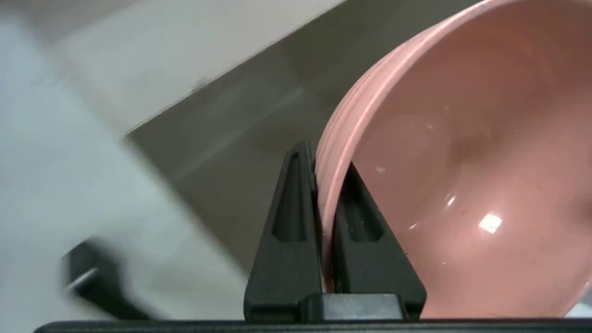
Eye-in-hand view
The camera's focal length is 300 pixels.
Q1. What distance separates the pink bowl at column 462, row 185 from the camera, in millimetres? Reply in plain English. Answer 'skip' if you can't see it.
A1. From where the picture was taken, the pink bowl at column 462, row 185 is about 166 mm away.

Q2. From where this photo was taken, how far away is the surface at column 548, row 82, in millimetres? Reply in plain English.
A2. Seen from the camera, the surface at column 548, row 82 lies at a depth of 135 mm.

